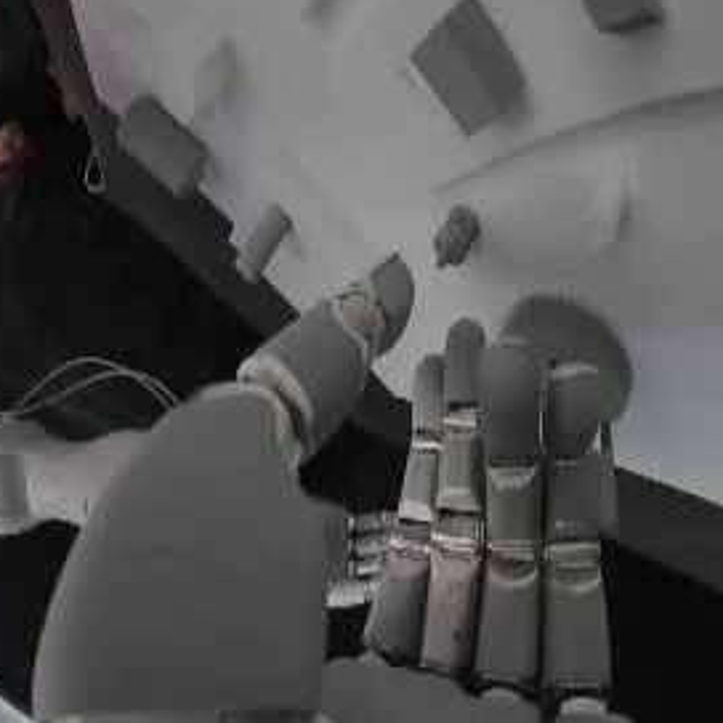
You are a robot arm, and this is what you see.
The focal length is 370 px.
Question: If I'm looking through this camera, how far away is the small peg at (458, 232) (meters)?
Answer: 0.135 m

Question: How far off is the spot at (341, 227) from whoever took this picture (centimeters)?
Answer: 19.1 cm

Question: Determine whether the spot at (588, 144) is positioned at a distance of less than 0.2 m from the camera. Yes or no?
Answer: yes

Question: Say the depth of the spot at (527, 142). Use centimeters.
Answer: 9.1 cm

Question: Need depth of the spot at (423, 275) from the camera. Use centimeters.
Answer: 18.9 cm

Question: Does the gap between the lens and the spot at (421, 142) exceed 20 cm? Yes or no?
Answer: no

